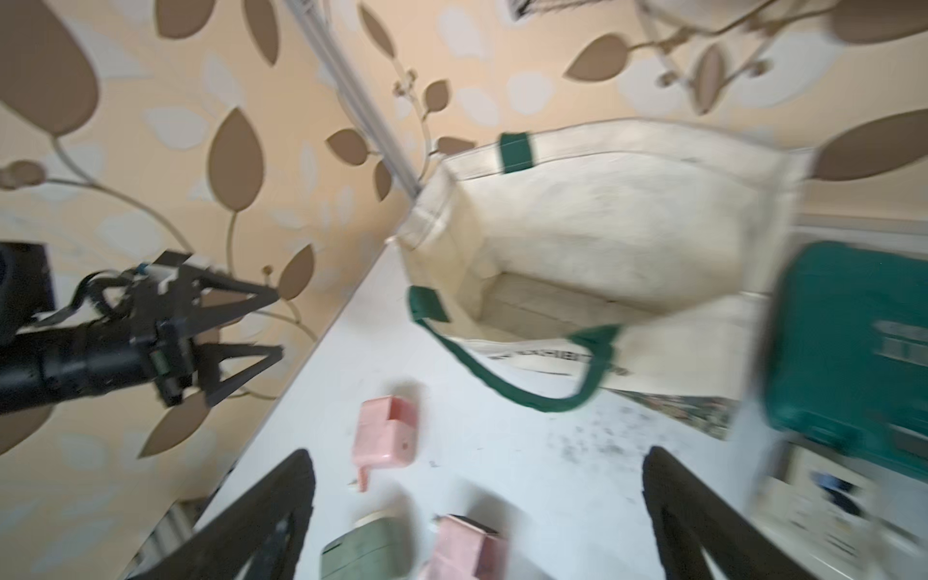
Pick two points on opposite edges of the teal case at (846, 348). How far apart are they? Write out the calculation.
Real size: about 18.5 cm
Endpoints: (846, 245), (846, 454)
Size in the image = 454 - 245 = 209 px
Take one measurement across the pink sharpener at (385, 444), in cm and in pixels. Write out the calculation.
Real size: about 8.3 cm
Endpoints: (354, 442), (414, 446)
Size in the image = sqrt((414 - 354)^2 + (446 - 442)^2) = 60 px
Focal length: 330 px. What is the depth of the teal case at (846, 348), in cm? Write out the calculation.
Distance = focal length * real size / size in the image = 330 * 18.5 / 209 = 29.2 cm
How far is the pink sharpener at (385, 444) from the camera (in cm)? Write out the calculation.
Distance = focal length * real size / size in the image = 330 * 8.3 / 60 = 45.7 cm
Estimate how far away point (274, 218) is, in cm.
60.8
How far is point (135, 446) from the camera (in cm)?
49.6
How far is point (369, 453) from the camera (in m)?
0.426
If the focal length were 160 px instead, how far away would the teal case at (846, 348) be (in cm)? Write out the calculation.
Distance = focal length * real size / size in the image = 160 * 18.5 / 209 = 14.2 cm
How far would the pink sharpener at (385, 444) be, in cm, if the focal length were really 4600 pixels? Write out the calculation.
Distance = focal length * real size / size in the image = 4600 * 8.3 / 60 = 636.3 cm
